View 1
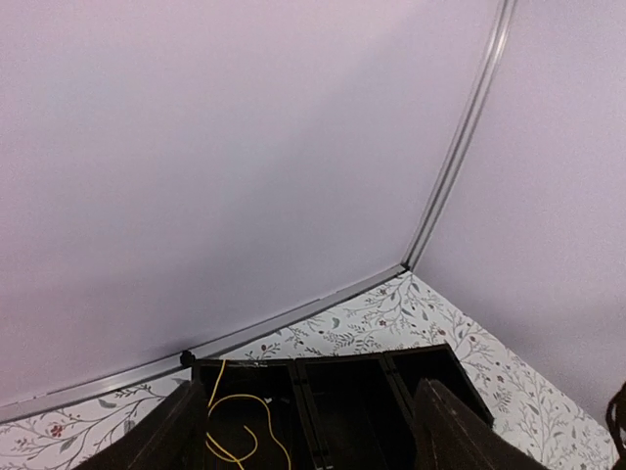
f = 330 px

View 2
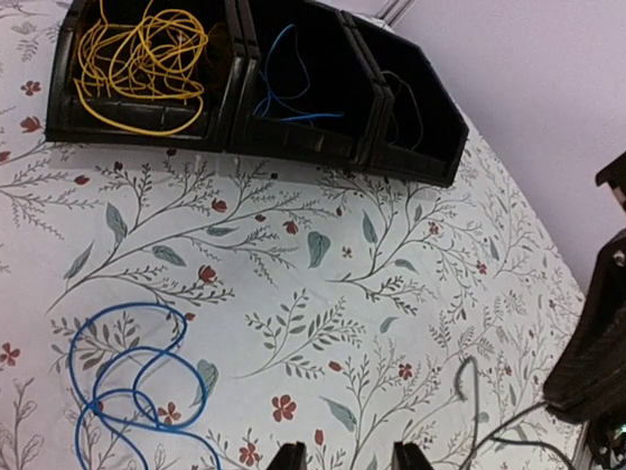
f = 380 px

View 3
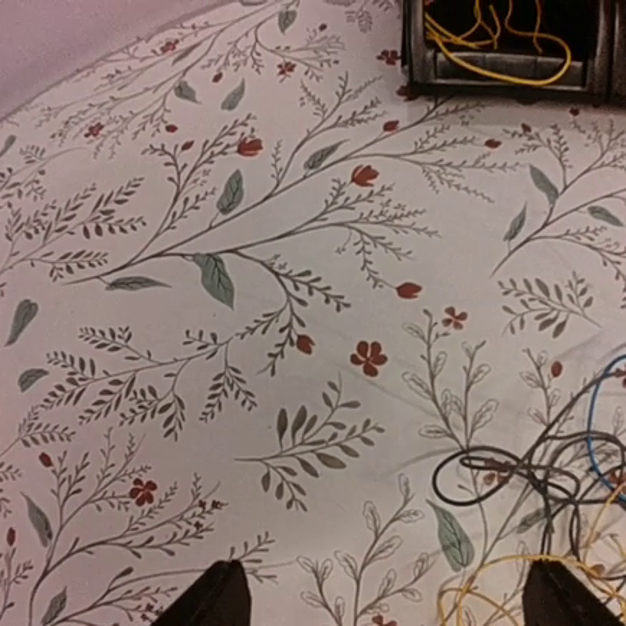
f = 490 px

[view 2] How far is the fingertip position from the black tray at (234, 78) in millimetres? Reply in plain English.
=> The straight-line distance between the gripper tips and the black tray at (234, 78) is 224 millimeters.
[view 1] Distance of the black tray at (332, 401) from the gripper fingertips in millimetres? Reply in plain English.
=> Measured at the fingertips, my distance to the black tray at (332, 401) is 370 millimeters.
